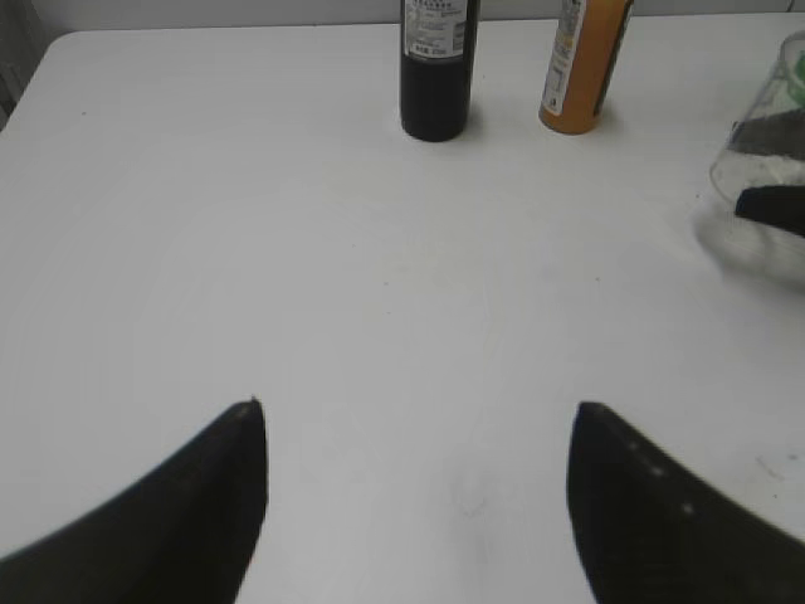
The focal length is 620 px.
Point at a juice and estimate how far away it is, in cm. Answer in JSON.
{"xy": [585, 63], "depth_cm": 47.8}
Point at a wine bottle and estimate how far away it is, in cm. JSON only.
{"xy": [438, 63], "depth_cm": 46.6}
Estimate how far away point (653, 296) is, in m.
0.405
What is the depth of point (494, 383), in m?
0.362
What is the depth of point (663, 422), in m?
0.345
